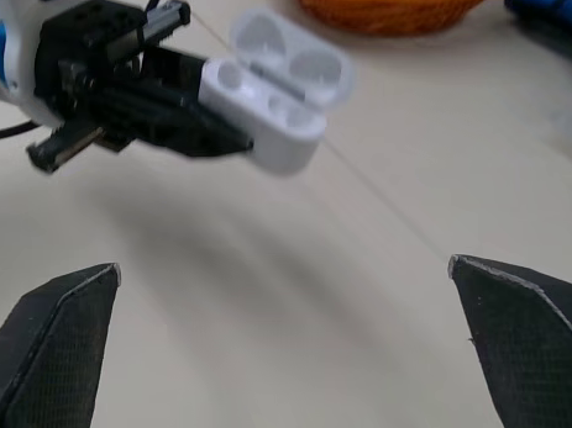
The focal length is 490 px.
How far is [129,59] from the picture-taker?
0.23 m

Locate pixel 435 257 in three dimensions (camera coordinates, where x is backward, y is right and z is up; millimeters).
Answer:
(-334, 102, -30)

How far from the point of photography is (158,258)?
12.39 inches

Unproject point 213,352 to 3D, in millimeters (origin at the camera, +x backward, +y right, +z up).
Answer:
(-272, -42, -80)

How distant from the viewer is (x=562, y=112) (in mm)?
456

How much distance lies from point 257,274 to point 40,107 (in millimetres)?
162

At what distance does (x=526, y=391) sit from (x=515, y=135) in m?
0.40

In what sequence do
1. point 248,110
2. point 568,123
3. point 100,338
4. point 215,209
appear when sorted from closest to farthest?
point 100,338 → point 248,110 → point 215,209 → point 568,123

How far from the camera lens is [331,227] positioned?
0.35 meters

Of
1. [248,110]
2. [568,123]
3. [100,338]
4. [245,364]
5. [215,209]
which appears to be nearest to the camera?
[100,338]

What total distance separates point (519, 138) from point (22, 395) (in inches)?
17.58

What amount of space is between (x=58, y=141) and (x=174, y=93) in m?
0.06

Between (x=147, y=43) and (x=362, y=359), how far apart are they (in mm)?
208

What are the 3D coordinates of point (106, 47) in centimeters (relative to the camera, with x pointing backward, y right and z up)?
(-21.0, -8.1, 7.5)

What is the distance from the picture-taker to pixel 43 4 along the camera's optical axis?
207mm

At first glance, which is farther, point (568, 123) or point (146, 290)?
point (568, 123)

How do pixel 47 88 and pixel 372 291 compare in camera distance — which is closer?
pixel 47 88

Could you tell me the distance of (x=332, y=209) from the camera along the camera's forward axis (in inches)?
14.12

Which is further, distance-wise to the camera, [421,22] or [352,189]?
[421,22]

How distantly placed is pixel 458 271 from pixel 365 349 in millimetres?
190

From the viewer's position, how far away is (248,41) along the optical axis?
211mm

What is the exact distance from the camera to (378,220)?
354 mm

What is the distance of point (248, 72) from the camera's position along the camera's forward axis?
0.678 ft
